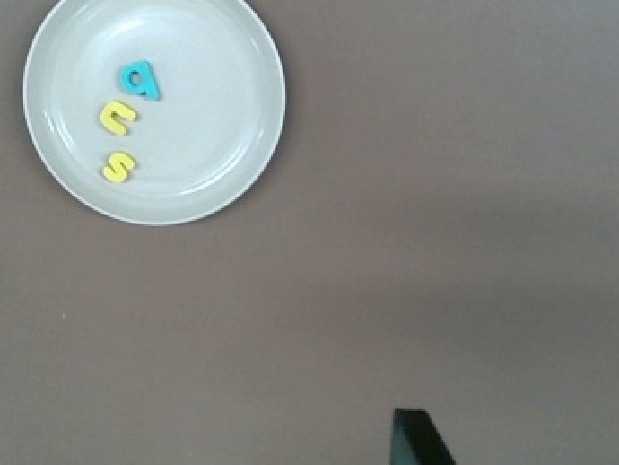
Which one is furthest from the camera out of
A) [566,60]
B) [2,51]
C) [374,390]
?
[374,390]

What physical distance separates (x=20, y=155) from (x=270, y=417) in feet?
1.016

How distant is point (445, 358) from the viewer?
622mm

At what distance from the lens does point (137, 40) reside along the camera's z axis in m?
0.512

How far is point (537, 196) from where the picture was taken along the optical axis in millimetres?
589

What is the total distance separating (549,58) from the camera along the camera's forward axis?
0.557 metres

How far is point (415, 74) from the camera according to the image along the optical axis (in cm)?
54.9

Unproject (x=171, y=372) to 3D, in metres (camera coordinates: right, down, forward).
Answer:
(-0.120, 0.120, 0.603)

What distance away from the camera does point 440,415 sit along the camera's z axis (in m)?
0.638

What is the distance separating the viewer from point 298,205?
570 mm

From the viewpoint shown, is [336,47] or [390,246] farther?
[390,246]

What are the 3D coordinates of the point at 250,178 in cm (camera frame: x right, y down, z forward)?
(-4.7, -4.2, 53.9)

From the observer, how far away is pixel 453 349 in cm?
62.1

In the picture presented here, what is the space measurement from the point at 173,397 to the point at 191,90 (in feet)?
0.878

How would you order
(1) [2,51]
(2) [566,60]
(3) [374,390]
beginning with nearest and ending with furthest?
(1) [2,51]
(2) [566,60]
(3) [374,390]

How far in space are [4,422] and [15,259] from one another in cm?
15.3

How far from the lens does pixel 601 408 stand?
651 mm

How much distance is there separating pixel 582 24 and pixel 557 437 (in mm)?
359

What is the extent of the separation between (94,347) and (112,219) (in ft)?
0.377

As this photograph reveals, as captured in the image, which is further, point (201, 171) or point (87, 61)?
point (201, 171)

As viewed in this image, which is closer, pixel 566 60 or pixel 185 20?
pixel 185 20

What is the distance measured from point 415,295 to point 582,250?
14.3 cm

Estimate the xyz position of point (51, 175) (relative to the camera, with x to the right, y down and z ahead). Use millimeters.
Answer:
(-209, -46, 543)
